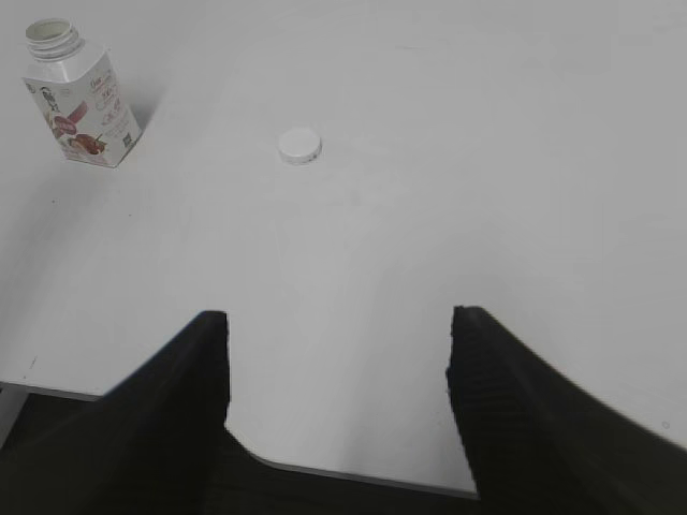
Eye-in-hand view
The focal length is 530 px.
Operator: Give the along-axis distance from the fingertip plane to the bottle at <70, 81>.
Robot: Around 0.332 m
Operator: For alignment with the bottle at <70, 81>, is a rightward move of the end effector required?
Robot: Nope
